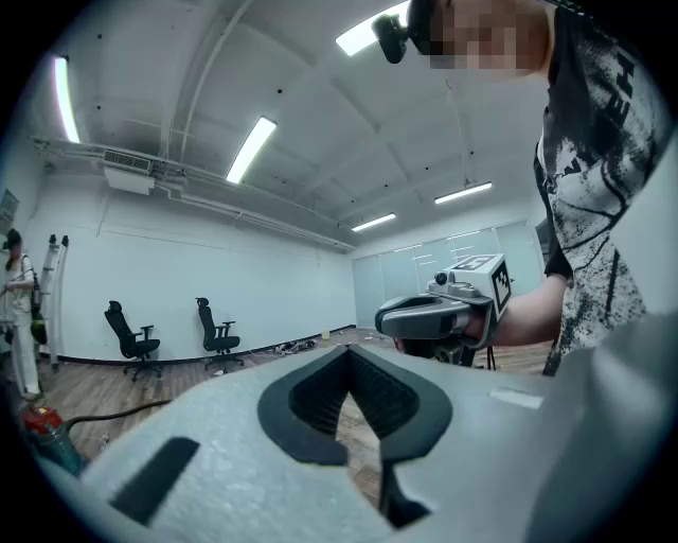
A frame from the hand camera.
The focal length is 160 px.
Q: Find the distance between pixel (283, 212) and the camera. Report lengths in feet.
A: 11.8 ft
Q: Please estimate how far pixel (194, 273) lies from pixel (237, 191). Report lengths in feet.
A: 5.9 ft
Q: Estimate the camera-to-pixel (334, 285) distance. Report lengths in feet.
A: 16.3 ft
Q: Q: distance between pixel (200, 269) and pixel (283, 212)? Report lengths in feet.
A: 7.2 ft
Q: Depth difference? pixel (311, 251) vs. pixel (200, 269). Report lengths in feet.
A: 7.2 ft
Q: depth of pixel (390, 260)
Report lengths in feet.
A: 15.3 ft
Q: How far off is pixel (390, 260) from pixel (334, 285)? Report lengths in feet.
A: 6.2 ft
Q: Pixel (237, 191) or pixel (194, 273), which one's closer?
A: Pixel (194, 273)
